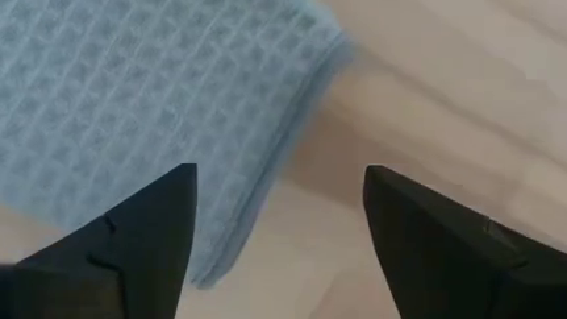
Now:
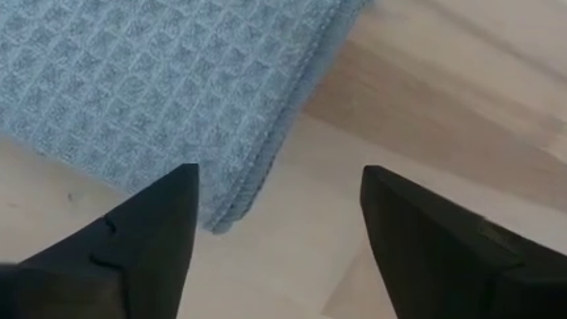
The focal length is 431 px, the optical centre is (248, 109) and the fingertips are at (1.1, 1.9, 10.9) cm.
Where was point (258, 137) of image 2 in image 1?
[241, 197]
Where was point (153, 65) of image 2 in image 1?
[137, 129]
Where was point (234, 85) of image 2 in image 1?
[217, 147]
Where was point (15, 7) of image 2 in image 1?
[3, 77]
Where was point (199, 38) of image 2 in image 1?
[181, 103]
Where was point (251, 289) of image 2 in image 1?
out of view
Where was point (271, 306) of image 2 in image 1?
out of view
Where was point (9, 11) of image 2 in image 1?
out of view
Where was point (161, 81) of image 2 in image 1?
[145, 144]
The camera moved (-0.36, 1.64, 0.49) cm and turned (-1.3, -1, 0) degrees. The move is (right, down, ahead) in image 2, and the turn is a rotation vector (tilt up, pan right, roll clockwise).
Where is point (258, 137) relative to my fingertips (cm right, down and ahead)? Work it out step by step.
In image 1: (241, 197)
Lens distortion: small
With the camera's turn undone = (241, 197) rotated by (1.3, 1, 0) degrees = (249, 187)
Parallax in y = 187 - 137 = 50 px
Pixels from centre = 187 - 109 = 78 px
Depth = (focal length * move down - pixels from centre * move ahead) / parallax = (431 * 1.64 - 78 * 0.49) / 50 = (706.84 - 38.22) / 50 = 668.62 / 50 = 13.4 cm
Right of the camera = (x - centre x) * depth / focal length = (258 - 248) * 13.4 / 431 = 0.3 cm
Down from the camera = (y - centre y) * depth / focal length = (137 - 109) * 13.4 / 431 = 0.9 cm
From the fingertips = (right, down, depth) - fingertips = (0.3, 0.9, 13.4) - (1.1, 1.9, 10.9) = (-0.8, -1.0, 2.5) cm
Is that point where the fingertips would close? no
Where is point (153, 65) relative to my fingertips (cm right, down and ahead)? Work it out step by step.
In image 1: (137, 129)
Lens distortion: small
With the camera's turn undone = (137, 129) rotated by (1.3, 1, 0) degrees = (145, 119)
Parallax in y = 119 - 65 = 54 px
Pixels from centre = 119 - 109 = 10 px
Depth = (focal length * move down - pixels from centre * move ahead) / parallax = (431 * 1.64 - 10 * 0.49) / 54 = (706.84 - 4.9) / 54 = 701.94 / 54 = 13.0 cm
Right of the camera = (x - centre x) * depth / focal length = (153 - 248) * 13.0 / 431 = -2.9 cm
Down from the camera = (y - centre y) * depth / focal length = (65 - 109) * 13.0 / 431 = -1.3 cm
From the fingertips = (right, down, depth) - fingertips = (-2.9, -1.3, 13.0) - (1.1, 1.9, 10.9) = (-4.0, -3.2, 2.1) cm
Is that point where the fingertips would close? no
